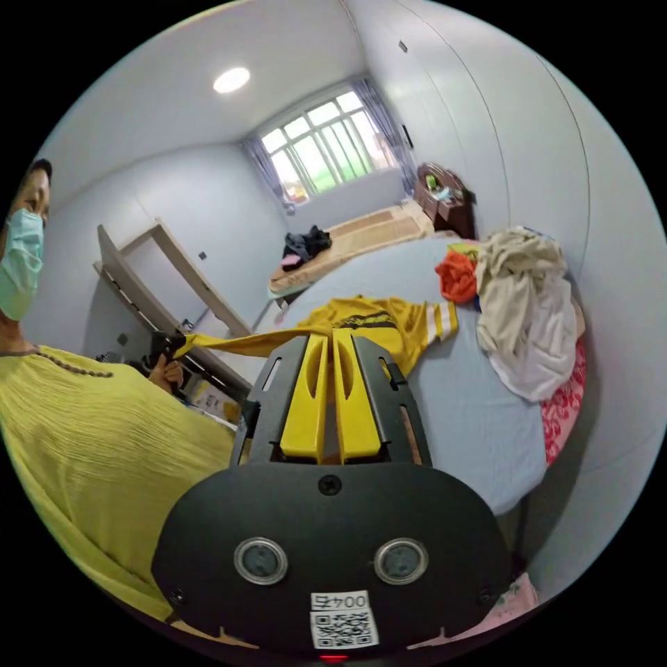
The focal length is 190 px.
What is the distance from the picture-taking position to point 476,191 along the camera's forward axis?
0.824 metres

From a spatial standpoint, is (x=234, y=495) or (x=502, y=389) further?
(x=502, y=389)

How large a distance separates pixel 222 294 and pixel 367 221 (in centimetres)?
230.5

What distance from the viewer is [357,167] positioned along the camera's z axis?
267.6cm

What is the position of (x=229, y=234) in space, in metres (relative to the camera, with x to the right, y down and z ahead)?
(-1.603, -1.575, 2.442)

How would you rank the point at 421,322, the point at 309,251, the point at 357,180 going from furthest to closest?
the point at 357,180, the point at 309,251, the point at 421,322

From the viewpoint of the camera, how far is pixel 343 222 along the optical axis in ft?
10.709

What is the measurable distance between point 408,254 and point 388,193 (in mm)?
2962

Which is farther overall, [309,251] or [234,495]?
[309,251]

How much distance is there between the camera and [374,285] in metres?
0.761

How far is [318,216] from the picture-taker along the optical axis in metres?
3.315

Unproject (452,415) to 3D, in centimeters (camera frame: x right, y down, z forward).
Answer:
(24.1, 15.9, 33.7)

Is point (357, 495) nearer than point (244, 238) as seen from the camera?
Yes

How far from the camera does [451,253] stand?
0.526 m

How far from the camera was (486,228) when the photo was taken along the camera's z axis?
0.924 metres

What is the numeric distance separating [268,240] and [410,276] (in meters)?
3.248

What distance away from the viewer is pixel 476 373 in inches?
14.55

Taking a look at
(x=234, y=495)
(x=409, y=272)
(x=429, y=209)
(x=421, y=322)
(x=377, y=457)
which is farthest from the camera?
(x=429, y=209)

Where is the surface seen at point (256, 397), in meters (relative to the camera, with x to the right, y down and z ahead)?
(-0.033, 0.024, 0.075)

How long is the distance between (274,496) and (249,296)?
3134mm

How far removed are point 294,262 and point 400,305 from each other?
6.150 ft

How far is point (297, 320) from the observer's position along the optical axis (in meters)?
0.811

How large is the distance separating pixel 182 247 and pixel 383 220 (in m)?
2.587
